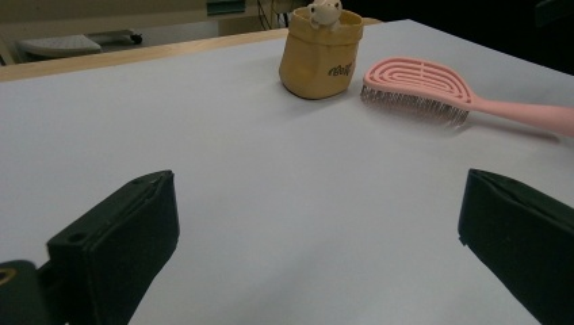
[INFO] point (289, 256) / point (278, 228) distance (cm): 2.1
[INFO] point (379, 199) distance from lens (cm): 21.8
[INFO] far object point (260, 245) vs point (393, 73): point (393, 73)
[INFO] 3D distance between point (379, 199) and point (260, 245) (cm): 9.7
[INFO] range point (215, 99) to point (393, 73) (cm): 19.3
[INFO] point (146, 73) camera distance (cm): 33.1
[INFO] lens-to-point (215, 99) distance (cm): 30.3
[INFO] measured depth of point (278, 228) (cm): 18.9
